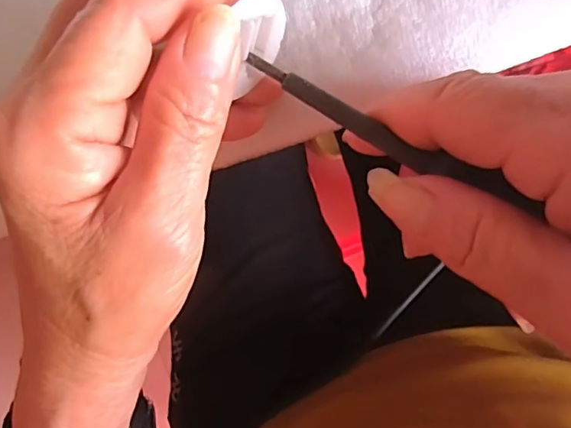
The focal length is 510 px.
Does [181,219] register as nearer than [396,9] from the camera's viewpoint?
Yes

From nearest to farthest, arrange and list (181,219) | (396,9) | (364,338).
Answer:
1. (181,219)
2. (396,9)
3. (364,338)

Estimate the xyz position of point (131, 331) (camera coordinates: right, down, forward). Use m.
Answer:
(-0.044, 0.033, 0.139)

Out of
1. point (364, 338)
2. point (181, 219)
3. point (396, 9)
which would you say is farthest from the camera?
point (364, 338)

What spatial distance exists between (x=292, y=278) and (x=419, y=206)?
0.700ft

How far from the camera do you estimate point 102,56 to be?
0.120m

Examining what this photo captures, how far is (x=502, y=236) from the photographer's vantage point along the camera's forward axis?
0.134 meters

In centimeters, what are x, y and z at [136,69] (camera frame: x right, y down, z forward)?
(-4.0, -3.7, 12.9)

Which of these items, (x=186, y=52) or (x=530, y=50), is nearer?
(x=186, y=52)

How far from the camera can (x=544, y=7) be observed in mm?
177

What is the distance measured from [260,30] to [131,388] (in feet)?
0.394

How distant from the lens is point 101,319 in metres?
0.133

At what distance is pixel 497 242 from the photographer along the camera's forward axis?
0.134 meters

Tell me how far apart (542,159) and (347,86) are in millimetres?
77

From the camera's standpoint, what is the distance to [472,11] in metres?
0.177

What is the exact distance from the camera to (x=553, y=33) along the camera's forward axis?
7.04 inches

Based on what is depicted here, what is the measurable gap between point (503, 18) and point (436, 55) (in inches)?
0.89

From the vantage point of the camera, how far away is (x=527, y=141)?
124 millimetres

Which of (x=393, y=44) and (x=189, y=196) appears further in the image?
(x=393, y=44)

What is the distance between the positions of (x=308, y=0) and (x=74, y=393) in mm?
150

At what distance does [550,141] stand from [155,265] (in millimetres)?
96

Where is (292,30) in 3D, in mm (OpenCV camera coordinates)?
(1, -63, 180)

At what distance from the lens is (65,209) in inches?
4.88
